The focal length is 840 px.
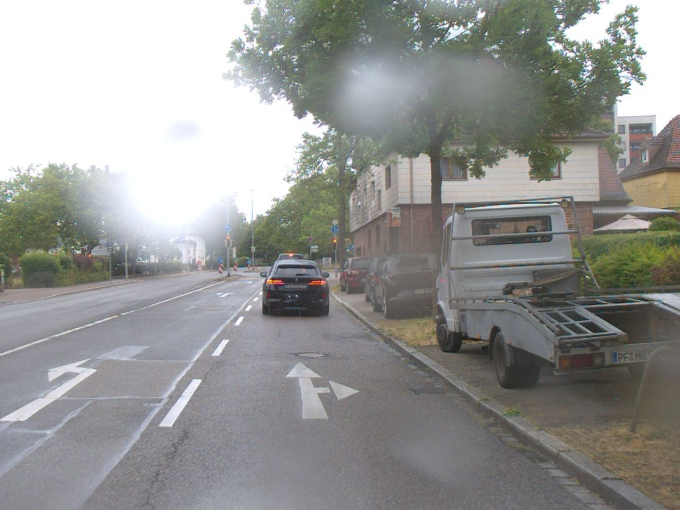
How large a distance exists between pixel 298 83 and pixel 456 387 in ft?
29.6

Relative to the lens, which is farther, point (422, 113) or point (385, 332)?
point (422, 113)

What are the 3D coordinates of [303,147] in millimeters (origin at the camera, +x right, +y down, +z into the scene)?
(-1781, -4945, 40332)

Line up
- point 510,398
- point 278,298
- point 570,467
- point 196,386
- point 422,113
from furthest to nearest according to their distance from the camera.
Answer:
point 278,298 → point 422,113 → point 196,386 → point 510,398 → point 570,467

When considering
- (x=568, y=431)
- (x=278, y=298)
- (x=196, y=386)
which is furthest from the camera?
(x=278, y=298)

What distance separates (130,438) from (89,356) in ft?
20.2

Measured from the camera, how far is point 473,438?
7365mm

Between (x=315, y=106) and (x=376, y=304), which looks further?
(x=376, y=304)

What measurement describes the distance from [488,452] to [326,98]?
9.72 metres

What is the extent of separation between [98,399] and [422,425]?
351 cm

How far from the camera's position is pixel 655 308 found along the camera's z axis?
892 cm

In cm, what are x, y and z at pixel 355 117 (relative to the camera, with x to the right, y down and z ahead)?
(34, -289, 1848)

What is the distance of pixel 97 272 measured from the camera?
6282cm

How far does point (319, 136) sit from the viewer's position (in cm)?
4028

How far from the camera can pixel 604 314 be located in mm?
8276

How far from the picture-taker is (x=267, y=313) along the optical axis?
912 inches

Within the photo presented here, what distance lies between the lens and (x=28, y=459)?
20.9ft

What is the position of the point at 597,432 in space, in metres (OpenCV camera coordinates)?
(2.11, 1.39, 6.99)

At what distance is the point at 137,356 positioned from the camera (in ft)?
43.1

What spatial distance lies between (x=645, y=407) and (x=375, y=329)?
1171 centimetres

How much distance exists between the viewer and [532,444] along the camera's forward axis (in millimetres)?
7190

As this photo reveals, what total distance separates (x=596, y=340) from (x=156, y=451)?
418cm

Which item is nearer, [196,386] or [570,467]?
[570,467]
